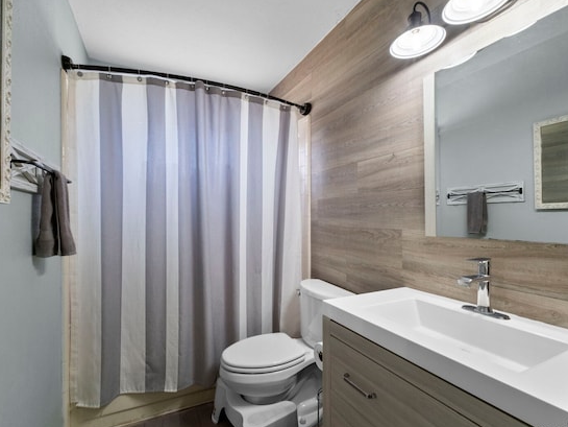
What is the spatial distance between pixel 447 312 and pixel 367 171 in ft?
2.47

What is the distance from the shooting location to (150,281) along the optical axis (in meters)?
1.57

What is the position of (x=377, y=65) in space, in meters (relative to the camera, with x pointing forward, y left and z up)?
(1.39, -0.47, 0.75)

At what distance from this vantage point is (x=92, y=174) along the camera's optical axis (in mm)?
1452

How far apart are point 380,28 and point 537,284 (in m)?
1.28

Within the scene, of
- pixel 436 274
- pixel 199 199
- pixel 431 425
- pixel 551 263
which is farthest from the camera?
pixel 199 199

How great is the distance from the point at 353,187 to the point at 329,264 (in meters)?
0.53

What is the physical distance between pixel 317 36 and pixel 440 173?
122 centimetres

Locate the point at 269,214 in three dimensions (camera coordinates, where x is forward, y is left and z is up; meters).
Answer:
(1.88, 0.10, -0.01)

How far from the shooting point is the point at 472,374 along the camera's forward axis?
1.87 ft

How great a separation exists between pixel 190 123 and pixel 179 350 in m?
1.37

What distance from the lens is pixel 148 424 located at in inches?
64.3

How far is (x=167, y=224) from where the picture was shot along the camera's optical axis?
63.6 inches

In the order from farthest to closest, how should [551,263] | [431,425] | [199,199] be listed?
1. [199,199]
2. [551,263]
3. [431,425]

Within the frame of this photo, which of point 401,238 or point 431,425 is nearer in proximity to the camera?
point 431,425

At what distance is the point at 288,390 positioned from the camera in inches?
60.5

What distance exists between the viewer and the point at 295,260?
1946 mm

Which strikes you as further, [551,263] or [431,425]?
[551,263]

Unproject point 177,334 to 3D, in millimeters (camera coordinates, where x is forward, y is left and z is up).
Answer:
(1629, 641, -725)

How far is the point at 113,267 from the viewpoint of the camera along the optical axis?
1496 mm

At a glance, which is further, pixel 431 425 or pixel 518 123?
pixel 518 123

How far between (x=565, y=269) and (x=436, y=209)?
0.41m

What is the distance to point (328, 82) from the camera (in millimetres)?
1750
